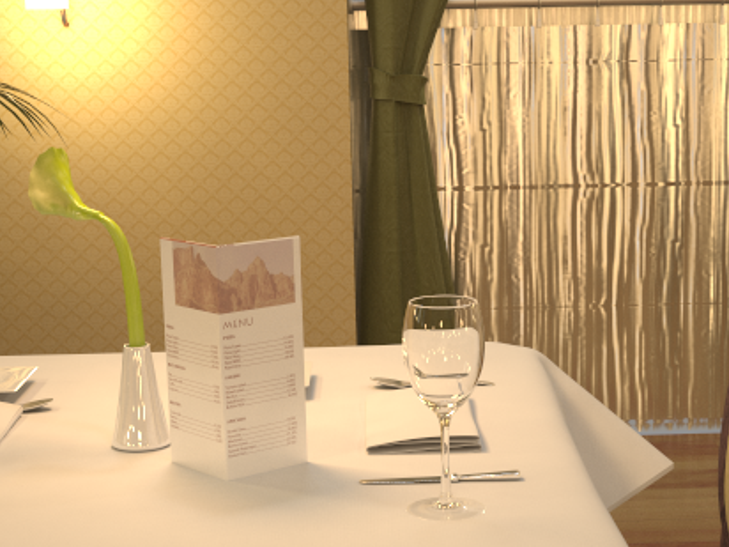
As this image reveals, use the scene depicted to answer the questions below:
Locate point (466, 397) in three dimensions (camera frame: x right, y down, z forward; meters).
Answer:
(0.11, 0.13, 1.65)

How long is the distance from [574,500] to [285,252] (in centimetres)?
44

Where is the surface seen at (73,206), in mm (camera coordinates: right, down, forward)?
(-357, -82, 1952)

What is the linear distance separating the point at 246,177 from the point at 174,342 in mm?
2739

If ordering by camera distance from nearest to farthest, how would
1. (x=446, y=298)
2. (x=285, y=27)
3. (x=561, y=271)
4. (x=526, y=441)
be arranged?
1. (x=446, y=298)
2. (x=526, y=441)
3. (x=285, y=27)
4. (x=561, y=271)

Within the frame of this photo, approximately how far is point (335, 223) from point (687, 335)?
1162 millimetres

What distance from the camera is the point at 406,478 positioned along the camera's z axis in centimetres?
179

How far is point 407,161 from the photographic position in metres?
4.61

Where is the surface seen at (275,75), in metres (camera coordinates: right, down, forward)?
(-0.25, -0.57, 4.54)

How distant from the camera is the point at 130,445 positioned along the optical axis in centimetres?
195

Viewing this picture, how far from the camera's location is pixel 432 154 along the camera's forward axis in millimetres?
4759

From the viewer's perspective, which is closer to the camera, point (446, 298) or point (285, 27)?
point (446, 298)

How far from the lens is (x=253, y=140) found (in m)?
4.56

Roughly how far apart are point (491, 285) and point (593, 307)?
32 centimetres

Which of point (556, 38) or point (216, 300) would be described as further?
point (556, 38)

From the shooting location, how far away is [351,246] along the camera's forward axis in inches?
182

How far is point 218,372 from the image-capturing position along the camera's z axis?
1.80 metres

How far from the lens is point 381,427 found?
2.00 meters

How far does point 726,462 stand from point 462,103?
2674mm

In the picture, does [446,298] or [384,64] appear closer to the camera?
[446,298]

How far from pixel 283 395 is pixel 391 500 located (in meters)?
0.21

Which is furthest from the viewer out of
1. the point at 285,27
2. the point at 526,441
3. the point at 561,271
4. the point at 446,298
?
the point at 561,271

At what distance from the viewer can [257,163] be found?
4.58 metres
